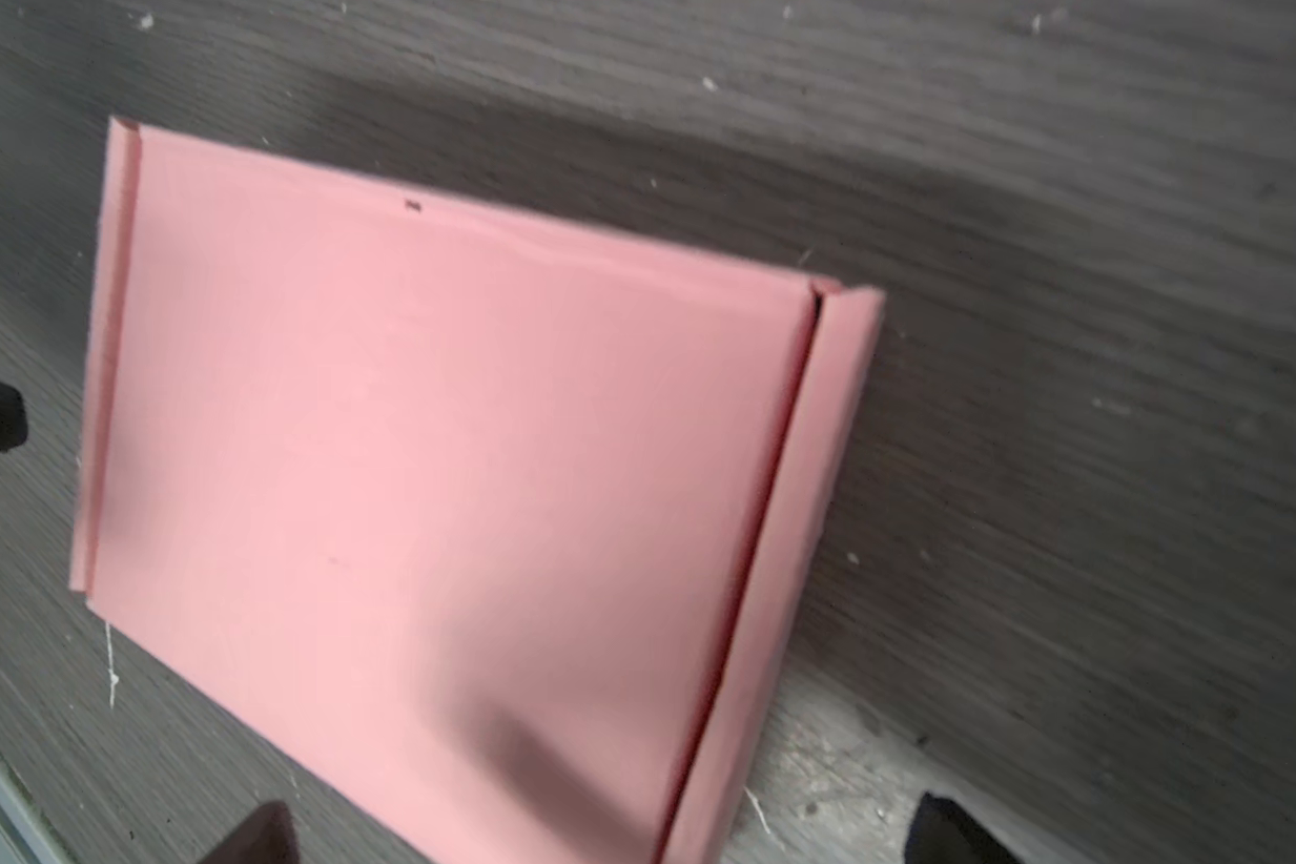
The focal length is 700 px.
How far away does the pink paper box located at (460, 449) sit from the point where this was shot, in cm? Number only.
11.3

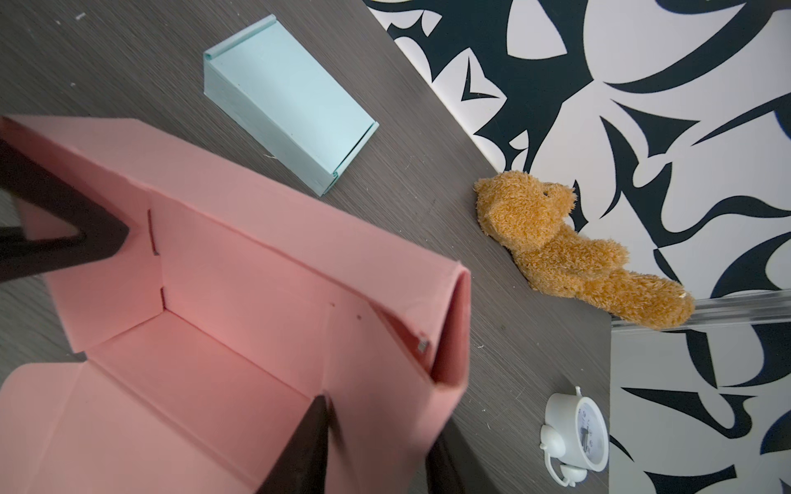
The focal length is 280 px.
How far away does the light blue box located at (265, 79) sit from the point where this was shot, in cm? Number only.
27.3

